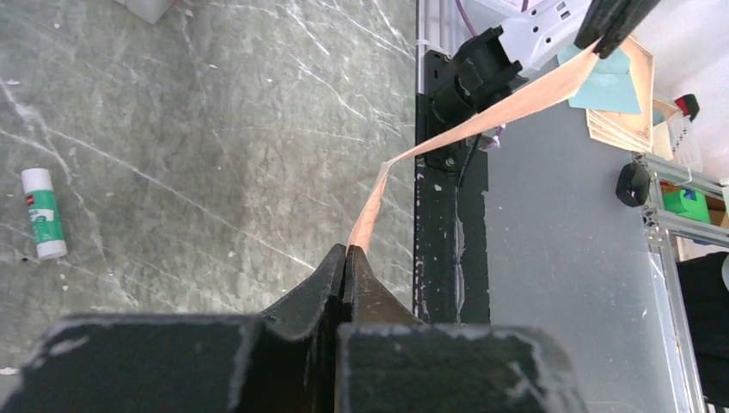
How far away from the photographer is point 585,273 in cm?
60.5

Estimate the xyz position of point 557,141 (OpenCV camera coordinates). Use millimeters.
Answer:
(348, -121, 663)

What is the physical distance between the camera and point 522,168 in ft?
1.991

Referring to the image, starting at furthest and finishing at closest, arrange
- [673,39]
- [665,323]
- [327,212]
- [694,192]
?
[673,39]
[694,192]
[665,323]
[327,212]

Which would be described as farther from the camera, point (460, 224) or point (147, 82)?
point (460, 224)

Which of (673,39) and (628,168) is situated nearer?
(628,168)

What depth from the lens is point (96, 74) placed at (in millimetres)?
390

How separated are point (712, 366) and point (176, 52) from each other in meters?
1.070

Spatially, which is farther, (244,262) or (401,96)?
(401,96)

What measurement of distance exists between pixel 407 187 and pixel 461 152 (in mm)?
107

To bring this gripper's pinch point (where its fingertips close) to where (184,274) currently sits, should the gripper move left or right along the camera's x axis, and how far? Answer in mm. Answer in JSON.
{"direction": "left", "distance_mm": 176}

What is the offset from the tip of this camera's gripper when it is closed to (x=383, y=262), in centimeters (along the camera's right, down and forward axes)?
(3.2, 5.0, 31.8)

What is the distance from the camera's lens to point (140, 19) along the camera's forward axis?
0.423 metres

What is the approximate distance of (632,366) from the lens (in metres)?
0.595

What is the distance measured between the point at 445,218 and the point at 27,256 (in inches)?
18.06

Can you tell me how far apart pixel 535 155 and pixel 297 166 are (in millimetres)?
414

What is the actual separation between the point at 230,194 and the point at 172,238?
7.6cm

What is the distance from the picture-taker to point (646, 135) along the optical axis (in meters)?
0.783

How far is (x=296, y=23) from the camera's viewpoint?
0.508 metres

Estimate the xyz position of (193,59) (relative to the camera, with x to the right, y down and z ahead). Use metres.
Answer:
(-0.201, -0.176, 0.437)

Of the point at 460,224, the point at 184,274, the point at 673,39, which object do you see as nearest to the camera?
the point at 184,274

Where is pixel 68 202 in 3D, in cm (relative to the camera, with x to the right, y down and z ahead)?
(-28.2, -0.6, 35.1)

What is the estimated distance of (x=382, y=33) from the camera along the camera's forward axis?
567 millimetres

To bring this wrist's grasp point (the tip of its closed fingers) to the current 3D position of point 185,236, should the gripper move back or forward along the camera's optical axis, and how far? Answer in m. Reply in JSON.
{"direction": "forward", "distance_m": 0.235}

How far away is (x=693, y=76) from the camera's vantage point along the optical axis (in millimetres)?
1200

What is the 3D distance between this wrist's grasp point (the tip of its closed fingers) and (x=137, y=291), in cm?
30.2

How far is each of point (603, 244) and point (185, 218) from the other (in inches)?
25.94
